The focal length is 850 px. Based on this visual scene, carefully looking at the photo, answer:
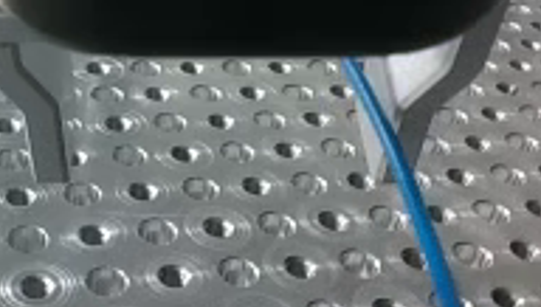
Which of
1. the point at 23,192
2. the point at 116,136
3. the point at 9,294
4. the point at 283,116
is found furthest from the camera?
the point at 283,116

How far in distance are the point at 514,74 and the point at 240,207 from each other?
0.13 metres

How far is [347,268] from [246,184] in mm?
34

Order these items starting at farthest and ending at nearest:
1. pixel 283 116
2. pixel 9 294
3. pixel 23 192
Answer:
pixel 283 116, pixel 23 192, pixel 9 294

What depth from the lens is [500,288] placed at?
0.645ft

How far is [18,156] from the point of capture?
19.9 centimetres

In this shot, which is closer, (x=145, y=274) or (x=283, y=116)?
(x=145, y=274)

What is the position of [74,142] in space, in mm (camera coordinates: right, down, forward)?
(-48, -3, 206)

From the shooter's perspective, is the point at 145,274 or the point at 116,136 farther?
the point at 116,136

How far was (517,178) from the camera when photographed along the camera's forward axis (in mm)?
238

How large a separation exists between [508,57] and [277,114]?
0.330 ft

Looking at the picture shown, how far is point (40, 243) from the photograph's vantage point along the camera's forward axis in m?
0.17

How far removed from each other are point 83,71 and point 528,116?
133 mm

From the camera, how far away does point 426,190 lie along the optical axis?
0.728 ft

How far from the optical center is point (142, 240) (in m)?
0.18

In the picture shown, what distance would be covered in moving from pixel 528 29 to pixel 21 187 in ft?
0.68

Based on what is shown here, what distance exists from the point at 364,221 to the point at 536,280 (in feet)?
0.13

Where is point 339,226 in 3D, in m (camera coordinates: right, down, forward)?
(0.016, 0.017, 0.205)

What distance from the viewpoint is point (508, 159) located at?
0.24 meters

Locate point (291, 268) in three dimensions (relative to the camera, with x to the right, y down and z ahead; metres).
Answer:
(0.004, 0.025, 0.189)

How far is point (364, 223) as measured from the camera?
0.20 m

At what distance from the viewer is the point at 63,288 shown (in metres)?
0.17

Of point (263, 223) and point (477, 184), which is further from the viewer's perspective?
point (477, 184)
